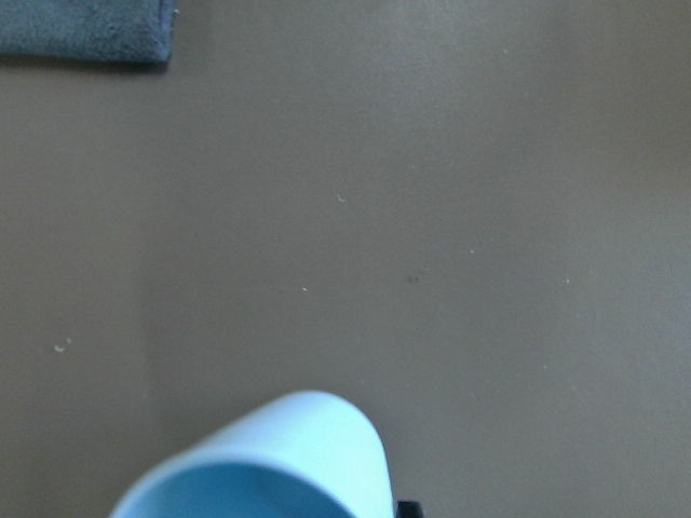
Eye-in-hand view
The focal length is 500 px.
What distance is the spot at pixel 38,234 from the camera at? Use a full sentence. The z-distance from the camera to the spot at pixel 38,234 is 206 mm.
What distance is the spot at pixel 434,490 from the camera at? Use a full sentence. The z-distance from the camera to the spot at pixel 434,490 is 203 mm.
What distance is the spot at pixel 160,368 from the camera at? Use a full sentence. The z-distance from the camera to the spot at pixel 160,368 is 204 mm.
